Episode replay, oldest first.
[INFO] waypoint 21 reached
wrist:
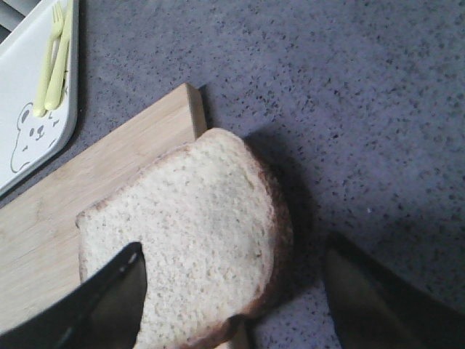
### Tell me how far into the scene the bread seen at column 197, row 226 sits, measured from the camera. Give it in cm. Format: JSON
{"answer_cm": 18.2}

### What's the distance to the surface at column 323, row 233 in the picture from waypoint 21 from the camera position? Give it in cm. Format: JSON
{"answer_cm": 17.8}

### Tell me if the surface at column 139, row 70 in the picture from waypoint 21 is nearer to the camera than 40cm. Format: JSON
{"answer": true}

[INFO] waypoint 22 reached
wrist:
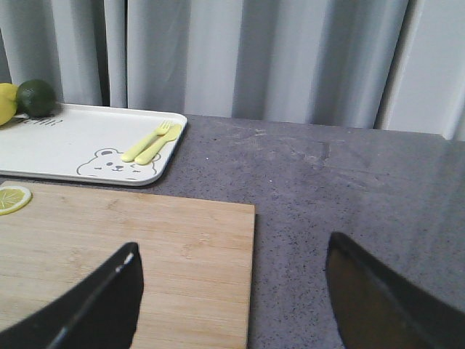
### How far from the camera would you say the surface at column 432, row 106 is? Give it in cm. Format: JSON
{"answer_cm": 70.8}

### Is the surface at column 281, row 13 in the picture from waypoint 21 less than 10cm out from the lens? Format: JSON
{"answer": false}

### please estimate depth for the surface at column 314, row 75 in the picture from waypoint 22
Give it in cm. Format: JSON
{"answer_cm": 71.2}

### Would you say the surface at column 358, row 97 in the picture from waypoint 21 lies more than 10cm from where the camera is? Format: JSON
{"answer": true}

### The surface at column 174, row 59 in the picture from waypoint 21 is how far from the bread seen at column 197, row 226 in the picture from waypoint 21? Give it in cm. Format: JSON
{"answer_cm": 16.9}

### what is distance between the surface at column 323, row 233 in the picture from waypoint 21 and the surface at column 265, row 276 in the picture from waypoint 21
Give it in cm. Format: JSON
{"answer_cm": 4.2}

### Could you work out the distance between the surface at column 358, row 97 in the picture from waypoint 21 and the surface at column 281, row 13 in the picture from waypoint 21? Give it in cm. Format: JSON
{"answer_cm": 9.2}

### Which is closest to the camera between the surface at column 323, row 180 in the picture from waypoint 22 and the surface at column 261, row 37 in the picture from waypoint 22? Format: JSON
{"answer": "surface at column 323, row 180 in the picture from waypoint 22"}

